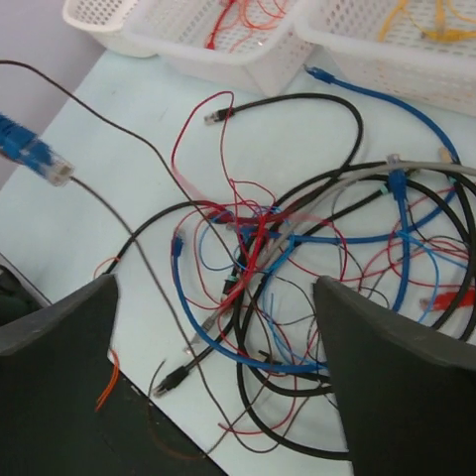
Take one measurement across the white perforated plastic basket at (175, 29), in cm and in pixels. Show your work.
Physical size ≈ 20.2 cm
Edges: (149, 47), (312, 47)
Apparent size = 312 − 149 = 163 px
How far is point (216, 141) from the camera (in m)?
0.514
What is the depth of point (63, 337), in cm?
9.6
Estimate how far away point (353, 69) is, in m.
0.412
